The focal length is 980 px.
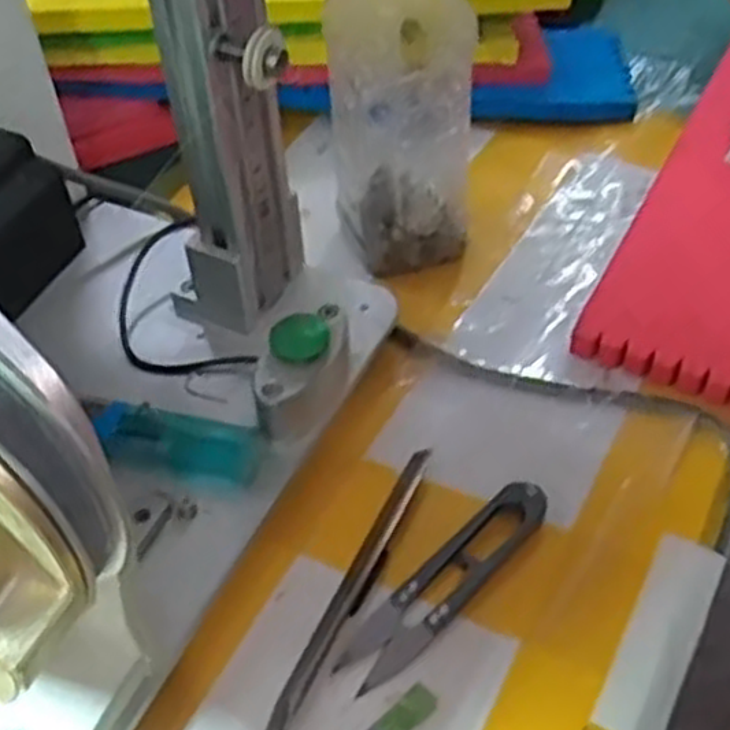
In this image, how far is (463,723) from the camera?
0.32 meters

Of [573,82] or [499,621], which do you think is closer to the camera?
[499,621]

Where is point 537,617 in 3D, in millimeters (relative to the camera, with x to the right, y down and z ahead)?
(61, 90, 347)

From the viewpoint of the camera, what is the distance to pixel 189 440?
36.8cm

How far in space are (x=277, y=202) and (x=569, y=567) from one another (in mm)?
185

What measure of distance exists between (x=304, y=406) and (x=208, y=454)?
41 mm

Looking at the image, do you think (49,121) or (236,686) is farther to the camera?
(49,121)

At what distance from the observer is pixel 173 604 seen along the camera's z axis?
33.5 centimetres

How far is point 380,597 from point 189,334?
14.4 centimetres

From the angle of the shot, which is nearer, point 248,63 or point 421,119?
point 248,63

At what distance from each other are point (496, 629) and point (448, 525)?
1.75 inches

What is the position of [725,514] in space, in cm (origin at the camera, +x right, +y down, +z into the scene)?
(13.6, 5.7, 37.3)

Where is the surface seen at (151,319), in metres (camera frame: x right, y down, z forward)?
(-0.093, -0.020, 0.426)

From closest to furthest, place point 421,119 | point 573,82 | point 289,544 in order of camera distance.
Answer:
point 289,544, point 421,119, point 573,82

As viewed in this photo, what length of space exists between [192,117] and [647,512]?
0.736 ft

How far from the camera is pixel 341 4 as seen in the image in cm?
40.1

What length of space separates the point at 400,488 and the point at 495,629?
0.07 meters

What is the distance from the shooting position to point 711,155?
0.50 meters

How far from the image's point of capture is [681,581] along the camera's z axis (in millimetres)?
353

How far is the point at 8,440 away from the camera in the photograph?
0.605ft

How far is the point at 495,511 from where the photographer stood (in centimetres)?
37.2

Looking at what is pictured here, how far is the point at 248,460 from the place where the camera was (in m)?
0.37

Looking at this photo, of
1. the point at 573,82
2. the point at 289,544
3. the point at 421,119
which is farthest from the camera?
the point at 573,82
